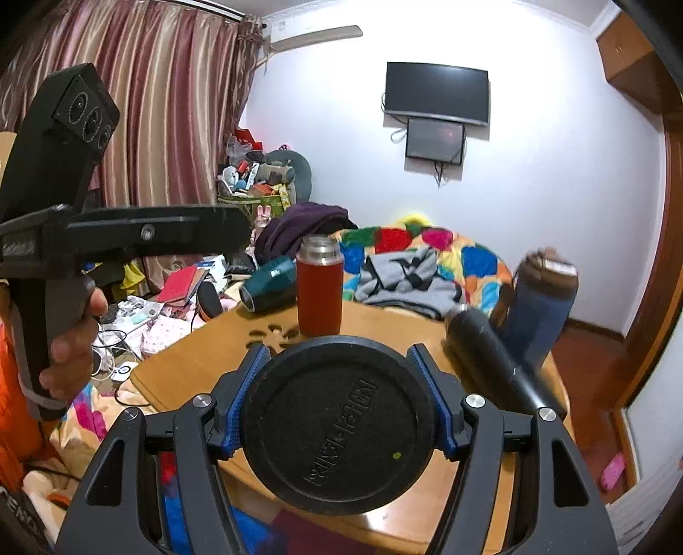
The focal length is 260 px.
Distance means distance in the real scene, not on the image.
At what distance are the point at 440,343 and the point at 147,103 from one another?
6.984 feet

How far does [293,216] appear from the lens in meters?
1.031

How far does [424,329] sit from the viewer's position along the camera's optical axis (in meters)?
0.379

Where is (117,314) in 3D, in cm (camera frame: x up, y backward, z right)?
(-10.5, -68.1, -76.1)

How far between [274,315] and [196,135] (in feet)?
6.240

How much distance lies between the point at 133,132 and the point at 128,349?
155.8 centimetres

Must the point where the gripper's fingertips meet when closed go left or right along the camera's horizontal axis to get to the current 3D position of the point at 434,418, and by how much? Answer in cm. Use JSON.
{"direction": "right", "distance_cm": 3.0}

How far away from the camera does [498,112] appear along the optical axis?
125.4 cm

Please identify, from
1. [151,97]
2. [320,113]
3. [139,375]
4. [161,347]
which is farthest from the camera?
[320,113]

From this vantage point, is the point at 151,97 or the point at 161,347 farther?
the point at 151,97

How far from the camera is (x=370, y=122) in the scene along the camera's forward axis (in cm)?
169.4

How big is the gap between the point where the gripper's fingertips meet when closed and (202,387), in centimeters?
20.3

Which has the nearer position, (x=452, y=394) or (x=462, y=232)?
(x=452, y=394)

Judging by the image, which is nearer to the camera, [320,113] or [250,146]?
[320,113]

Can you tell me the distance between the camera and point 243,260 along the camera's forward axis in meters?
0.961

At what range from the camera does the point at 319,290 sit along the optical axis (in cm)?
32.1

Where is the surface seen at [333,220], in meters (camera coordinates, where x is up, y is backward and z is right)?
(0.274, -1.123, -0.011)

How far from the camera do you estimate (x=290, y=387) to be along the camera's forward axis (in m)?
0.077

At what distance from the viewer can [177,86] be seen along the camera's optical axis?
1.260 metres

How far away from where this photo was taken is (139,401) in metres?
0.362

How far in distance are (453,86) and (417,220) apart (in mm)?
1053

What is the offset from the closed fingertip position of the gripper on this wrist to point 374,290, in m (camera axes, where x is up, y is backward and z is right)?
(0.017, -0.626, 0.110)

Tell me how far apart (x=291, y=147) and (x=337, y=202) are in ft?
2.117

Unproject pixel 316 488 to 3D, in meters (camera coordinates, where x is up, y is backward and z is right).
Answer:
(-0.067, -0.067, -0.006)

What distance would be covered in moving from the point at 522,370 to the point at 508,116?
6.196 ft

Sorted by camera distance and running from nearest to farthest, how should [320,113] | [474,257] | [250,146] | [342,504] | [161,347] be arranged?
[342,504], [161,347], [474,257], [320,113], [250,146]

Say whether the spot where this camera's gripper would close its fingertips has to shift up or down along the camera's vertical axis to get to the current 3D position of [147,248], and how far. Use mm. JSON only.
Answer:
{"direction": "up", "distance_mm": 48}
